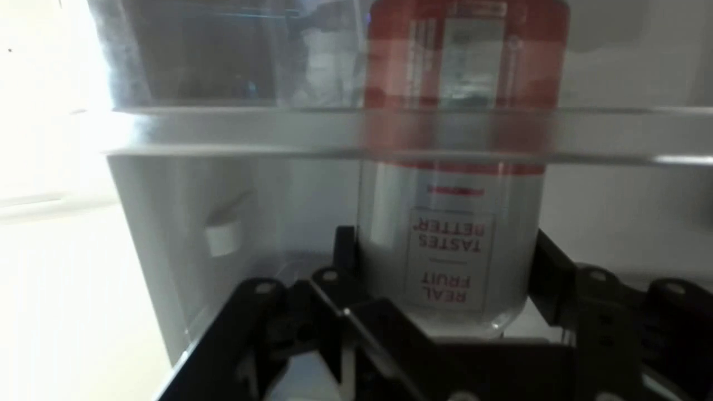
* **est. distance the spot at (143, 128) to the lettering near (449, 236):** 9.1 cm
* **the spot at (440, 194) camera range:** 11.9 cm
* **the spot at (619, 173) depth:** 21.9 cm
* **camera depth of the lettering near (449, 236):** 12.1 cm
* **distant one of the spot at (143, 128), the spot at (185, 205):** the spot at (185, 205)
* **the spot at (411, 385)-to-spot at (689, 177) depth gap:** 13.9 cm
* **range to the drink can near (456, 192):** 11.8 cm
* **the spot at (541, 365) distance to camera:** 8.9 cm
